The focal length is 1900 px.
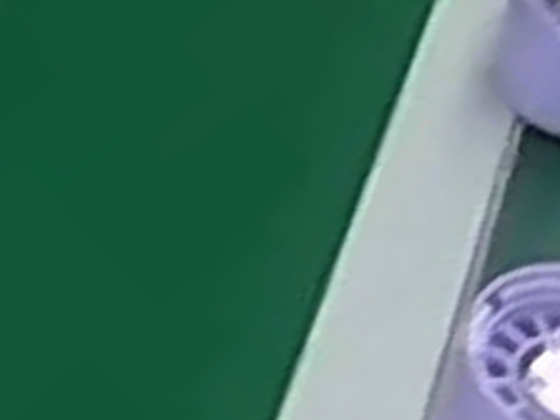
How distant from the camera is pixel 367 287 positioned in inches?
24.14

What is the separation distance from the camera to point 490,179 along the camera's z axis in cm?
61.3

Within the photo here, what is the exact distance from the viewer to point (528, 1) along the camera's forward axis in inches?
23.94

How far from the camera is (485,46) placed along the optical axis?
611 millimetres

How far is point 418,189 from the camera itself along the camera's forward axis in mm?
612

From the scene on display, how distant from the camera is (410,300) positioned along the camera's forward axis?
0.61 metres

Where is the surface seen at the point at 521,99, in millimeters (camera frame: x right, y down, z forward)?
(79, -36, 618)

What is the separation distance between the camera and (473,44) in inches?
24.04

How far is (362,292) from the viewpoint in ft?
2.01

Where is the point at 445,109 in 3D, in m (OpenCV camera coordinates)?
(0.053, -0.032, 0.612)

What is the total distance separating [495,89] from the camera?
615mm

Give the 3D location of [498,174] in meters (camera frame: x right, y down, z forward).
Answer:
(0.071, -0.011, 0.612)
